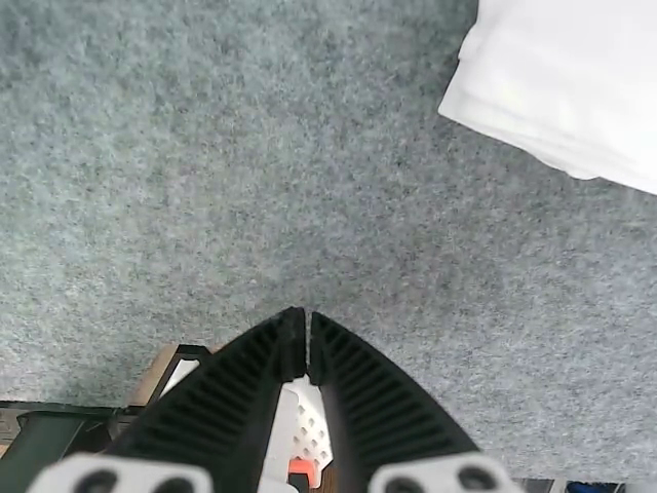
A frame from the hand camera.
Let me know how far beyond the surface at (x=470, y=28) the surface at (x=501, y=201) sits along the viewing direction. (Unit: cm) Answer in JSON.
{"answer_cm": 3.2}

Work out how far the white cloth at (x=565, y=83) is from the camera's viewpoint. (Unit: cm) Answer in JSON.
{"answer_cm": 14.1}

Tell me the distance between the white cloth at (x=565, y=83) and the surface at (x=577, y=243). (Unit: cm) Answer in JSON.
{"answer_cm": 8.3}

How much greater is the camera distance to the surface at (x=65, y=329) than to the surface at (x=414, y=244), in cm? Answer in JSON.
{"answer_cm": 3.9}

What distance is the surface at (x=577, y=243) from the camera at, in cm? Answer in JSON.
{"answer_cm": 20.0}

